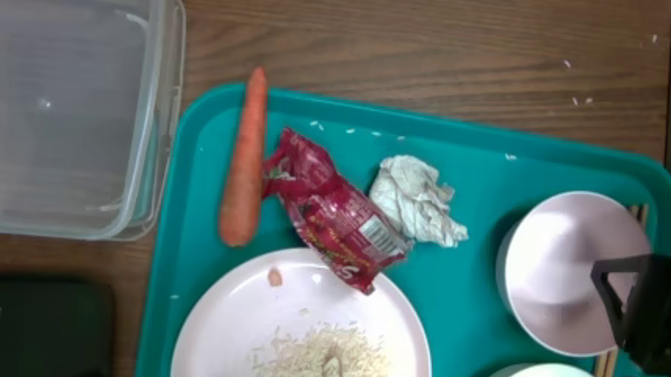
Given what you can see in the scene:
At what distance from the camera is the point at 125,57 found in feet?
1.275

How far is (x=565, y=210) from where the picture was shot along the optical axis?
0.372 metres

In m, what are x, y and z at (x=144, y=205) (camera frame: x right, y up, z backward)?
(-0.132, -0.013, -0.359)

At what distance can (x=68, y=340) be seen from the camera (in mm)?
358

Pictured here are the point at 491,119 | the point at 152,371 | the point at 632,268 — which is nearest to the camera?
the point at 632,268

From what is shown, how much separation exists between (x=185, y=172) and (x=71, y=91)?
0.101 meters

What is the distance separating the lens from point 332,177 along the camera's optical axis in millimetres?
378

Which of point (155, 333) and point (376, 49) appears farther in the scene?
point (376, 49)

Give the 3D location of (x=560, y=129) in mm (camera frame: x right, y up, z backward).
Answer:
(190, 50, -421)

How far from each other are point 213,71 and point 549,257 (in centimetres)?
29.8

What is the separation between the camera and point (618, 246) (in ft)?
1.239

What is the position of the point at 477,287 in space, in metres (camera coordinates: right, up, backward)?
(0.114, -0.079, -0.397)

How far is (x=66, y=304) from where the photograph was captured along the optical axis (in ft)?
1.186

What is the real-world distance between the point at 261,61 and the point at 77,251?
0.640ft

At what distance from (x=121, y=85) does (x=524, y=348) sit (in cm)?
37.1

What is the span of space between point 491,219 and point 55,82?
0.345m

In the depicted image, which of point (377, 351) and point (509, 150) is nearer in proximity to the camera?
point (377, 351)

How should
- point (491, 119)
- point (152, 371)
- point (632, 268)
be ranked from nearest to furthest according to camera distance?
point (632, 268), point (152, 371), point (491, 119)

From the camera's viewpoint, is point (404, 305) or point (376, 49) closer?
point (404, 305)

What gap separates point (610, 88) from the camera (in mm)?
429

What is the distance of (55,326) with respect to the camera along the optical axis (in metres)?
0.359

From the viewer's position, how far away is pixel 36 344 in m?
0.357

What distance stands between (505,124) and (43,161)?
35.5 cm
